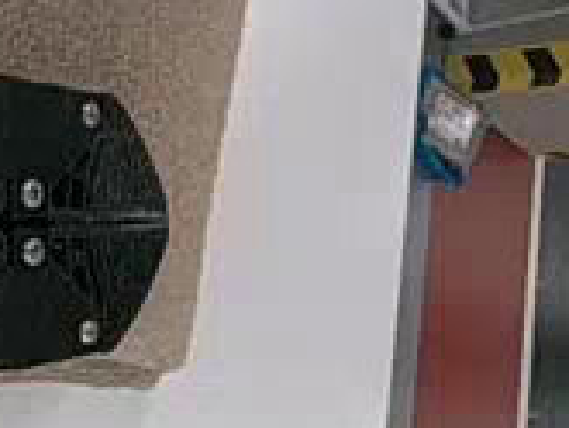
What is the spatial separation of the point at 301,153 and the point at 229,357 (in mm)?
98

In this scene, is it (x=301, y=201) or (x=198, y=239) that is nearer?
(x=198, y=239)

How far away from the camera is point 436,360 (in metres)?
2.327

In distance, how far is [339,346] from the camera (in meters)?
0.369

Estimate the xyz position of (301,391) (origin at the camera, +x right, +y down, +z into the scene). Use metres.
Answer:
(0.009, 0.081, 0.347)

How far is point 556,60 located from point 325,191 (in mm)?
1867

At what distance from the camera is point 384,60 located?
0.404m

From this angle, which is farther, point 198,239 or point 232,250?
point 232,250

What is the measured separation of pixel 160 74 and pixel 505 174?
103.37 inches

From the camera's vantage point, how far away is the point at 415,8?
0.430 metres

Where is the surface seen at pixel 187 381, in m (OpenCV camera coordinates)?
(-0.035, 0.064, 0.296)

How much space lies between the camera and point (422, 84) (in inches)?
79.86

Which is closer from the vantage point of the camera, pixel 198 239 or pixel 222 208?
pixel 198 239

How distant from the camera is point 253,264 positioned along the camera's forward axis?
324mm

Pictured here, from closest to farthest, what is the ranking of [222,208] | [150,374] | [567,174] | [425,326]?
[150,374], [222,208], [425,326], [567,174]

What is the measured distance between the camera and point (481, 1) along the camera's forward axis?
2.153 meters

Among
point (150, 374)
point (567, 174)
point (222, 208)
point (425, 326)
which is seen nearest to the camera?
point (150, 374)

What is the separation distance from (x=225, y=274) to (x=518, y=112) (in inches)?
86.67

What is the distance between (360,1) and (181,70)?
181 mm

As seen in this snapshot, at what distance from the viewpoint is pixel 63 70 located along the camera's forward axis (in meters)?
0.210

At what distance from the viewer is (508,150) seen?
9.025ft

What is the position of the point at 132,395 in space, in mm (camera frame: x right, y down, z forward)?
(-52, 64, 276)

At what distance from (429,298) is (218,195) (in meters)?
2.051
